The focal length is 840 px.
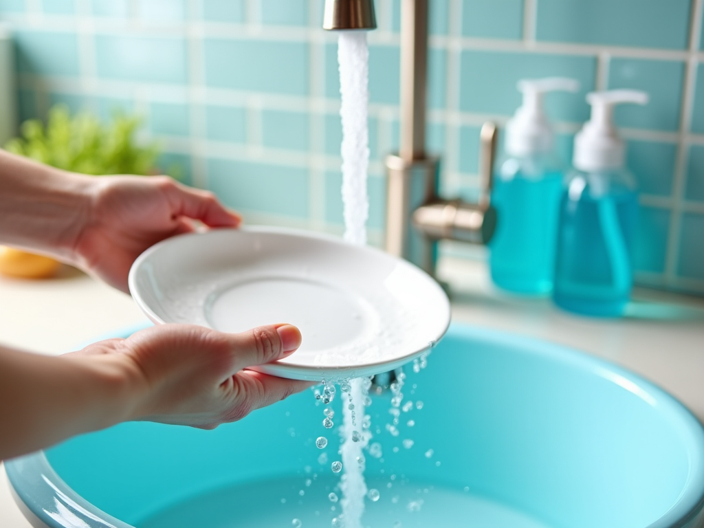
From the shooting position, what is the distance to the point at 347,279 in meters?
0.74

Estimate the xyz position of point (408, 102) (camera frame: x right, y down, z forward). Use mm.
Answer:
(55, -157, 816)

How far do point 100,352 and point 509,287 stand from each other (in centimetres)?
52

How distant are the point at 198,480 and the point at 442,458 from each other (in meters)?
0.23

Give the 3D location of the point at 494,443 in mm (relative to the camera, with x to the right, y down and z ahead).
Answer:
(133, 167, 788)

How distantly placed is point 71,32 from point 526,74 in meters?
0.63

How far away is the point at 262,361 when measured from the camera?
1.75ft

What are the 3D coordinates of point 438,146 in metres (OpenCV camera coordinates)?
(0.10, -0.13, 0.96)

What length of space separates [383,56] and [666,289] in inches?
15.8

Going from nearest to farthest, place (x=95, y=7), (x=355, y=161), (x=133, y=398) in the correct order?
(x=133, y=398) < (x=355, y=161) < (x=95, y=7)

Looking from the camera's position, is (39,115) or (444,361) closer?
(444,361)

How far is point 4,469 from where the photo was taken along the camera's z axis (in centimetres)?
60

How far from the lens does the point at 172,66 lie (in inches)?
42.9

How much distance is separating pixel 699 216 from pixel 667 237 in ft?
0.13

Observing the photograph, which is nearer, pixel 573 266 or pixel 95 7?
pixel 573 266

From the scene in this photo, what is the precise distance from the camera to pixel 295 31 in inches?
39.4

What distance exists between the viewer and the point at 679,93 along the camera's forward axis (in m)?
0.83

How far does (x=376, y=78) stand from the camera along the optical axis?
0.97 m

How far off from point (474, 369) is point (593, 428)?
123mm

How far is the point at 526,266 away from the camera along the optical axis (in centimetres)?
90

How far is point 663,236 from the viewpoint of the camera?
876mm

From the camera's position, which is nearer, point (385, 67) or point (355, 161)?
point (355, 161)

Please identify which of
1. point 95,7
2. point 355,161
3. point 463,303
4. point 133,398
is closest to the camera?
point 133,398
